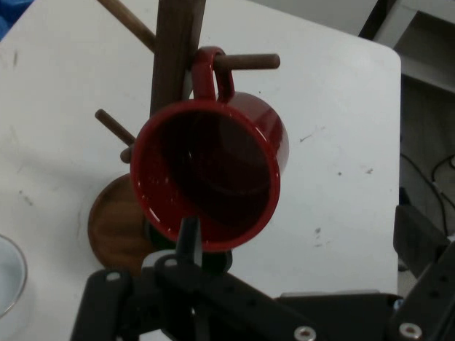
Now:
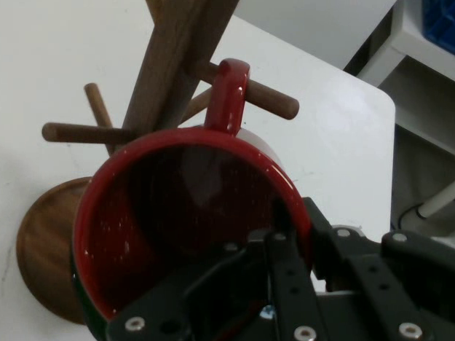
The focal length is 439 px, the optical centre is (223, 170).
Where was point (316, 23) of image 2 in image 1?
out of view
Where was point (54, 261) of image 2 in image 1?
[115, 215]
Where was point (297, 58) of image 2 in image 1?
[303, 28]
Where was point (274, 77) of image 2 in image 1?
[283, 48]
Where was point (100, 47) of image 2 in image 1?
[129, 43]
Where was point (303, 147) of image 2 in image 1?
[314, 107]
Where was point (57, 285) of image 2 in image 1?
[119, 233]
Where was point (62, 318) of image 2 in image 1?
[127, 257]
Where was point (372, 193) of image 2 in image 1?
[381, 140]
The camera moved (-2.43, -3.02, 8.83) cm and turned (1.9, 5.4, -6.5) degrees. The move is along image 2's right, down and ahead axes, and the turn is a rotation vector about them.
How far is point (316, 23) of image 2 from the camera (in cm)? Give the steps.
Match in image 1: out of view, so can't triangulate
Estimated depth ≈ 105.9 cm
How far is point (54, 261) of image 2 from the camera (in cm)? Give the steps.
Match in image 1: (115, 215)
Lens distortion: small
Corrected for the turn = (115, 215) rotated by (-1.9, -5.4, 6.5) degrees = (64, 216)
Parallax in y = 216 - 261 = -45 px
Pixels from centre = 216 - 170 = 46 px
Depth = (focal length × move down - pixels from centre × move ahead) / parallax = (439 × (-3.02) - 46 × 8.83) / (-45) = (-1325.78 - 406.18) / (-45) = -1731.96 / (-45) = 38.5 cm
